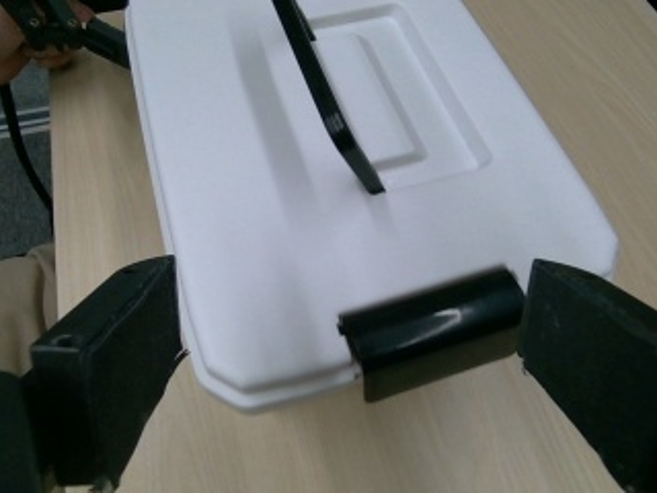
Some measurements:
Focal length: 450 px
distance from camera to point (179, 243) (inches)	6.8
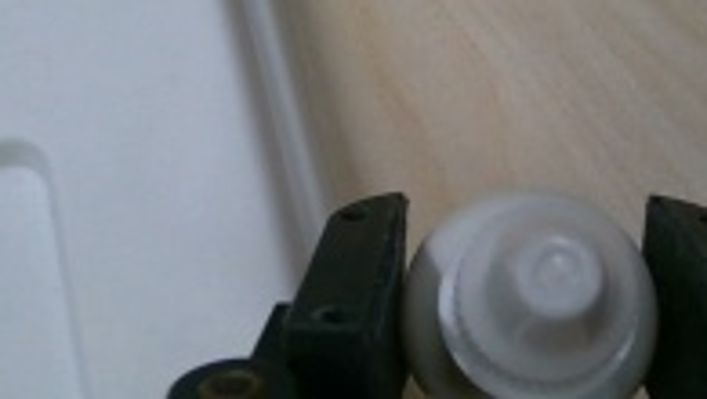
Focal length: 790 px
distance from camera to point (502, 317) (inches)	3.2
